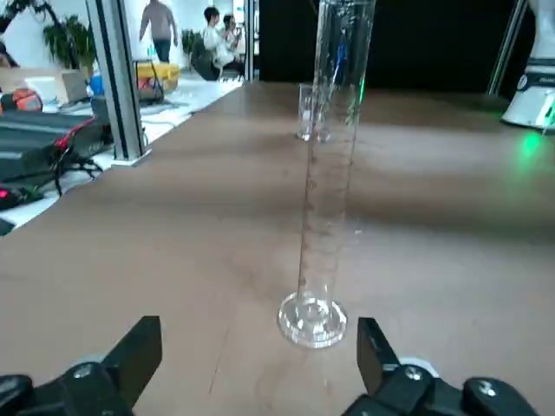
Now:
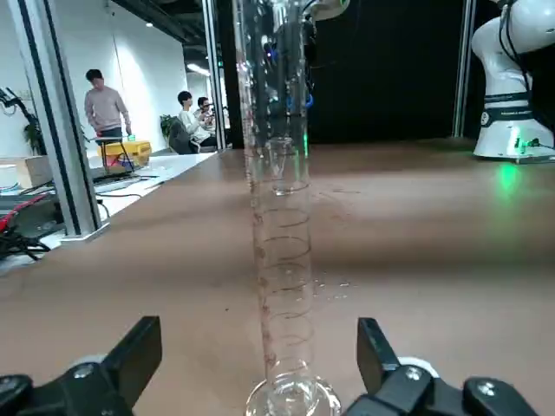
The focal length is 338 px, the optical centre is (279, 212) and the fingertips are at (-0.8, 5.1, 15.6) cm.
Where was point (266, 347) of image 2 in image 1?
[301, 272]
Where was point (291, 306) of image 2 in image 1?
[326, 246]
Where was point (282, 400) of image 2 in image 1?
[305, 310]
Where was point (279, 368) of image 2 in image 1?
[307, 288]
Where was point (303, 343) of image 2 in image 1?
[328, 274]
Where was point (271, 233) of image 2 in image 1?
[320, 184]
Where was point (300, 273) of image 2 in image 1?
[336, 224]
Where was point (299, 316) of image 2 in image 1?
[330, 254]
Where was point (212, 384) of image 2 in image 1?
[252, 293]
